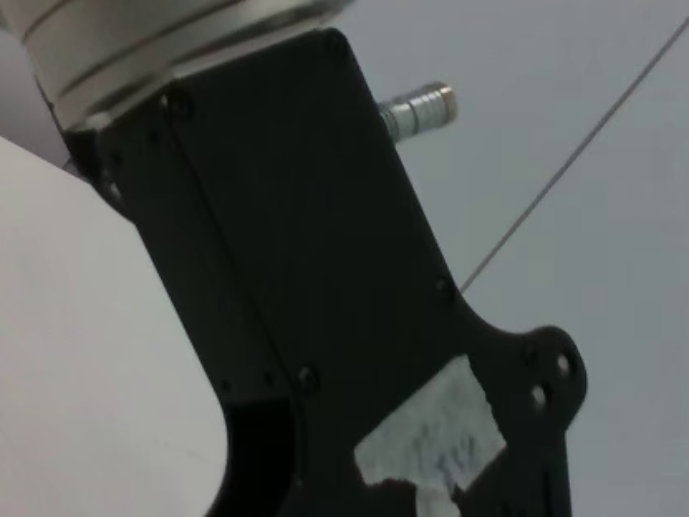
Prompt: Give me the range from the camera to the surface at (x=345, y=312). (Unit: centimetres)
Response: 11.9 cm

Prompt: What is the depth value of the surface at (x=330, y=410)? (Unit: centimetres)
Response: 11.6 cm

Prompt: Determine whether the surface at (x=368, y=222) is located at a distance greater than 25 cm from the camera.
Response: No

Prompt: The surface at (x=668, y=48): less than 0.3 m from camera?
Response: No

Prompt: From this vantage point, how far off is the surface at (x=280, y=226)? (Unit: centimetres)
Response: 11.6 cm

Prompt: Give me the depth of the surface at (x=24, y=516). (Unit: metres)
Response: 0.284 m

